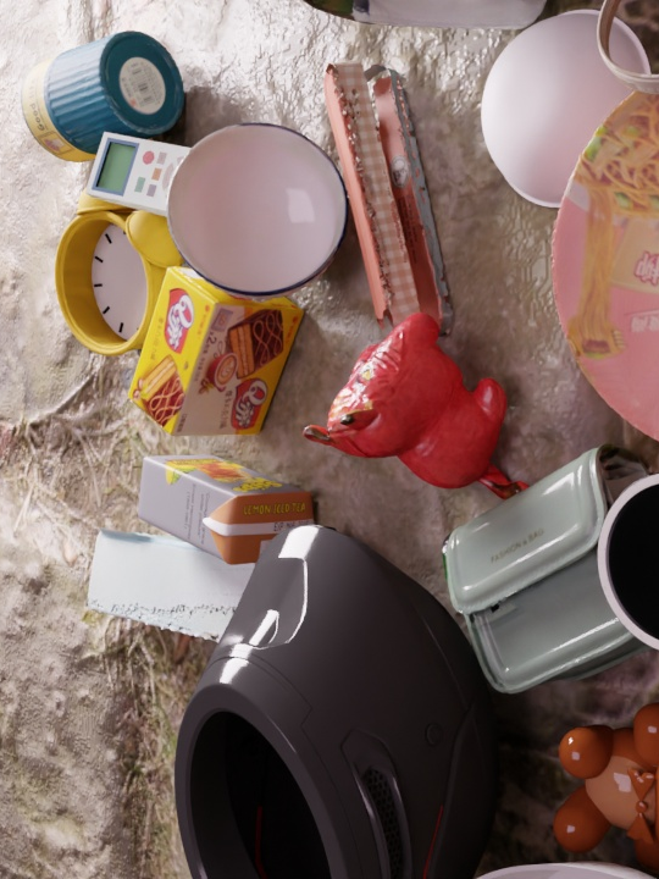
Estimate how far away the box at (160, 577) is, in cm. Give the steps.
Edge pixels: (91, 560), (240, 600)
Actual span ≈ 11.9 cm
Apparent span = sqrt((240 - 91)^2 + (600 - 560)^2) = 154 px
Focal length ≈ 1120 px
Distance from the camera = focal length * actual span / apparent span = 1120 * 11.9 / 154 = 86.5 cm
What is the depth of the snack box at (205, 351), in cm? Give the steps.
Edge pixels: (219, 288), (172, 435)
Actual span ≈ 10.9 cm
Apparent span = sqrt((219 - 172)^2 + (435 - 288)^2) = 154 px
Distance from the camera = focal length * actual span / apparent span = 1120 * 10.9 / 154 = 79.3 cm
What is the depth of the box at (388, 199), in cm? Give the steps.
Edge pixels: (358, 62), (414, 313)
Actual span ≈ 16.4 cm
Apparent span = sqrt((414 - 358)^2 + (313 - 62)^2) = 257 px
Distance from the camera = focal length * actual span / apparent span = 1120 * 16.4 / 257 = 71.5 cm
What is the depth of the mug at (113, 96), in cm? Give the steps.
Edge pixels: (27, 123), (178, 69)
Actual span ≈ 12.7 cm
Apparent span = sqrt((178 - 27)^2 + (123 - 69)^2) = 160 px
Distance from the camera = focal length * actual span / apparent span = 1120 * 12.7 / 160 = 88.9 cm
